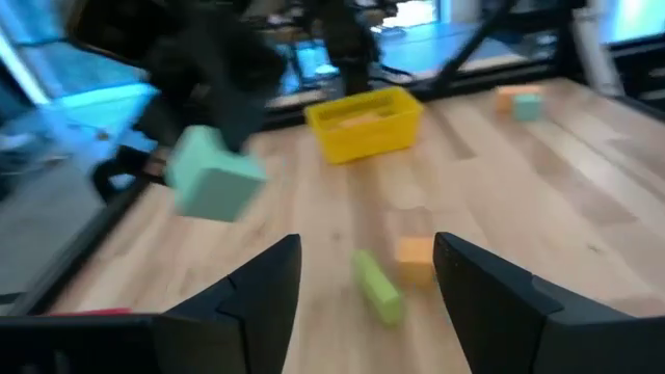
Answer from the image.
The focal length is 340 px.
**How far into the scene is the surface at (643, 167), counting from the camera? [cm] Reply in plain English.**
36 cm or so.

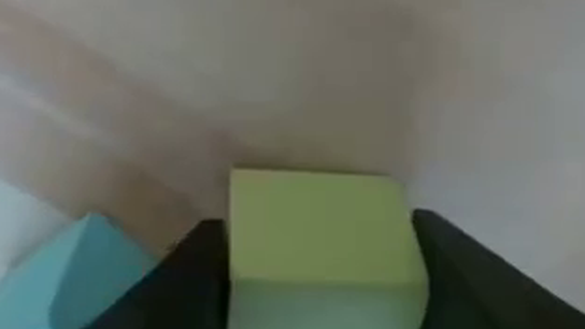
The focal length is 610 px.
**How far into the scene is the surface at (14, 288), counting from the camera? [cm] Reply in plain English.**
12 cm or so.

